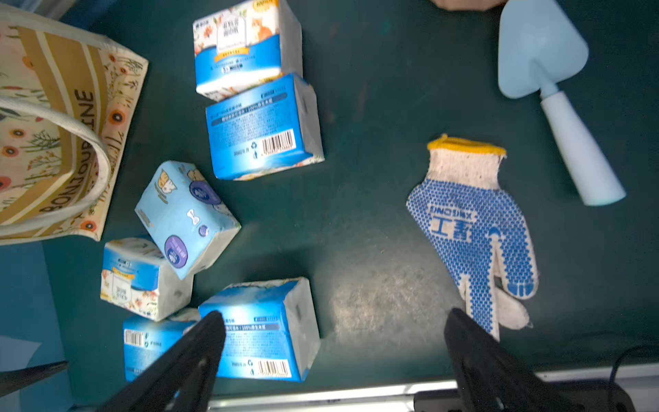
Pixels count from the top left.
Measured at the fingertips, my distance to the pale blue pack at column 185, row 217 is 31.3 cm.
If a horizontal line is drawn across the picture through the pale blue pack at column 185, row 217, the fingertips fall below it.
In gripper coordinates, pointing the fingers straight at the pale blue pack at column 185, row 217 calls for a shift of 20.7 cm to the left and 8.4 cm down.
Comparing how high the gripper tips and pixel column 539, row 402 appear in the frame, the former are higher.
